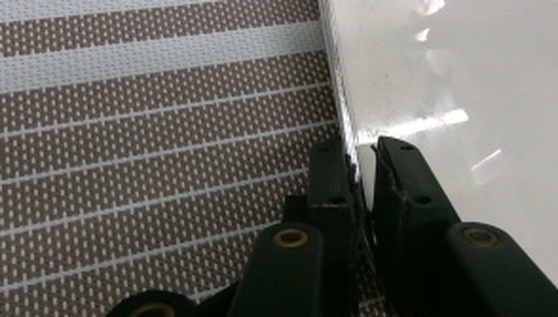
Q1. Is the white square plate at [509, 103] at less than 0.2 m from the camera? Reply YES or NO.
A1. YES

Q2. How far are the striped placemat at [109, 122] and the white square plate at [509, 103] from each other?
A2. Roughly 0.116 m in a straight line.

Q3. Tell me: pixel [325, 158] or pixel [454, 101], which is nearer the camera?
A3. Pixel [325, 158] is closest.

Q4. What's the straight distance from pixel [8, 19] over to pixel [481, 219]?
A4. Somewhere around 0.139 m.

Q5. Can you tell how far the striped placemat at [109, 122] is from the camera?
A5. 0.113 m.

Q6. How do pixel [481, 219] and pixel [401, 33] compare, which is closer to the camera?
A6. pixel [481, 219]

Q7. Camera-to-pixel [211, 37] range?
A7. The camera is 0.126 m from pixel [211, 37].

